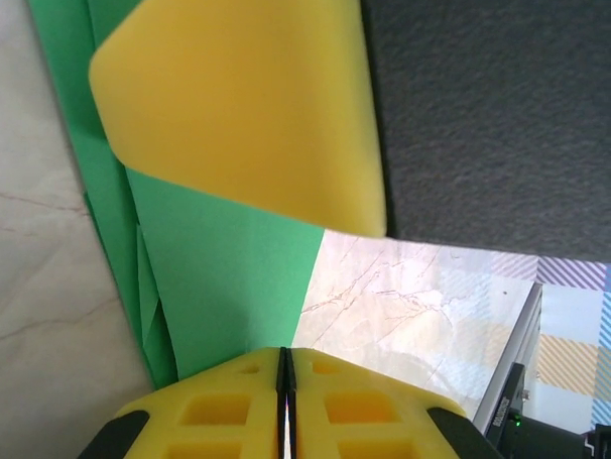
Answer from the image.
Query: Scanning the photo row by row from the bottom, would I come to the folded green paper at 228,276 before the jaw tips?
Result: No.
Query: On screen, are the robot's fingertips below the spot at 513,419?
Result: No.
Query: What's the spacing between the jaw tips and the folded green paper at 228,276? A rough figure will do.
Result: Roughly 1 inch.
